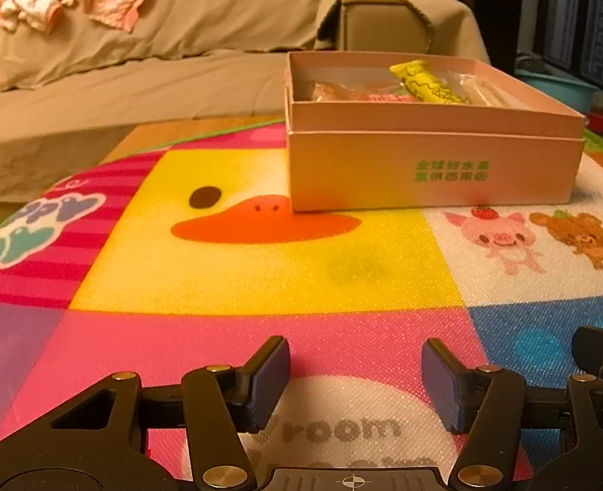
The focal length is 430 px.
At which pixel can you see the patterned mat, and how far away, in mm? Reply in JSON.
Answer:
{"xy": [257, 282], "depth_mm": 214}

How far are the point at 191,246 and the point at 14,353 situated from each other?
11.7 cm

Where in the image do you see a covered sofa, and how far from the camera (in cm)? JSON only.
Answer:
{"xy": [120, 38], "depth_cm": 126.9}

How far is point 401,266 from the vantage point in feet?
0.719

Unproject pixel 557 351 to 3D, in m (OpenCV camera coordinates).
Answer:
(0.110, 0.047, 0.161)

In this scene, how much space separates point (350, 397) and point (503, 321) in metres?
0.082

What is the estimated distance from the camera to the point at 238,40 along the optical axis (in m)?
1.283

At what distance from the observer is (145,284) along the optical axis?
0.701 ft

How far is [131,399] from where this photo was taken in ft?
0.281

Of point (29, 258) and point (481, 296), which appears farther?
point (29, 258)

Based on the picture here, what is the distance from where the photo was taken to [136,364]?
168 millimetres

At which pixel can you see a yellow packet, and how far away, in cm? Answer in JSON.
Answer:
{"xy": [422, 83], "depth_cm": 31.5}

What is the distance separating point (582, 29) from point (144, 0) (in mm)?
3218

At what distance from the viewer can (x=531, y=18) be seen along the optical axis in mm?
3199

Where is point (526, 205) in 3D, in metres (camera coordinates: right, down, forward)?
(0.154, -0.028, 0.270)

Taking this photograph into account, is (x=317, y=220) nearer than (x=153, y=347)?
No

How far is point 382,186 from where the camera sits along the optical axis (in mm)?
260

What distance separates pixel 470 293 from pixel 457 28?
2.287 ft

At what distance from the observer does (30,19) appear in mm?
1178

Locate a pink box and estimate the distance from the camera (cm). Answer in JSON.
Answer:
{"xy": [431, 166], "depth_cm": 25.2}

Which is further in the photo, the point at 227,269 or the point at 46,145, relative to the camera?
the point at 46,145
